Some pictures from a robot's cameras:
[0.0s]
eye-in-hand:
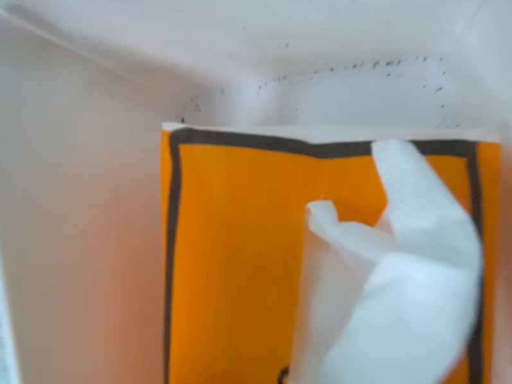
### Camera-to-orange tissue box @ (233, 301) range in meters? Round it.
0.10 metres

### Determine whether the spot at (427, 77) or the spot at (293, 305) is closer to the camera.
the spot at (293, 305)

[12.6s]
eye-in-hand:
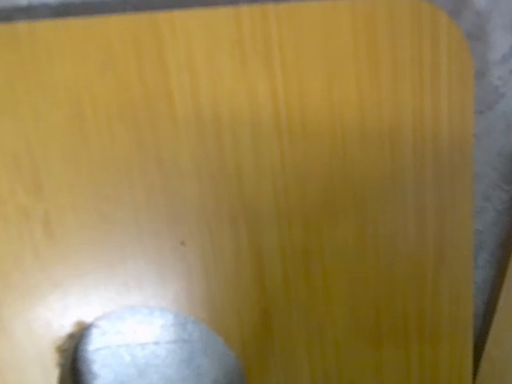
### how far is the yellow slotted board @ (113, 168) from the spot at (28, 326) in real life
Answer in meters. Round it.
0.04 metres

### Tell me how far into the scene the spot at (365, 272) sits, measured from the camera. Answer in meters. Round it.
0.08 metres

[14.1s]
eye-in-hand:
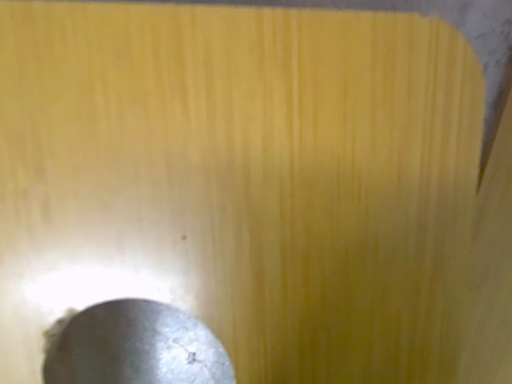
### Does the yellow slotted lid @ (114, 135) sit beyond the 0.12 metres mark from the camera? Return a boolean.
false

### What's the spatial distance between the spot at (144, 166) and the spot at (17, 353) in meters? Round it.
0.04 metres

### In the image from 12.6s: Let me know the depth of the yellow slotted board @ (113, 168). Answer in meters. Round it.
0.08 metres

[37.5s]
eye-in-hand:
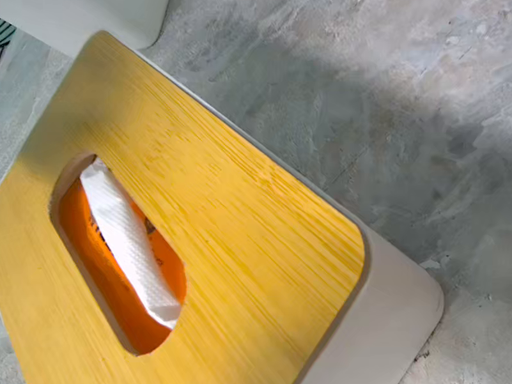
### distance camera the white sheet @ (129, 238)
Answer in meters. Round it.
0.18 metres

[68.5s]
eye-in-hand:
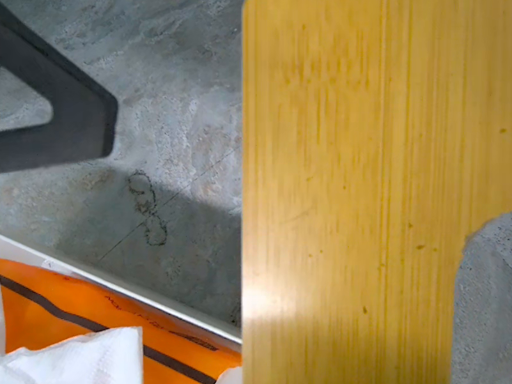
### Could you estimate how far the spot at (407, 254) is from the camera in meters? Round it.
0.08 metres

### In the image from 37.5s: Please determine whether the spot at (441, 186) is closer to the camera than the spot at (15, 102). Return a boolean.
true

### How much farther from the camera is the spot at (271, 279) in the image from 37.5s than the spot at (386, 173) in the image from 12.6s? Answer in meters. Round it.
0.05 metres

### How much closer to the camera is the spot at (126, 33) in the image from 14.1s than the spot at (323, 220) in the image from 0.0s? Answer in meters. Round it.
0.02 metres

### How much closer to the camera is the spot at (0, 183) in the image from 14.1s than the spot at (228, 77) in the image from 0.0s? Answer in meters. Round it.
0.09 metres

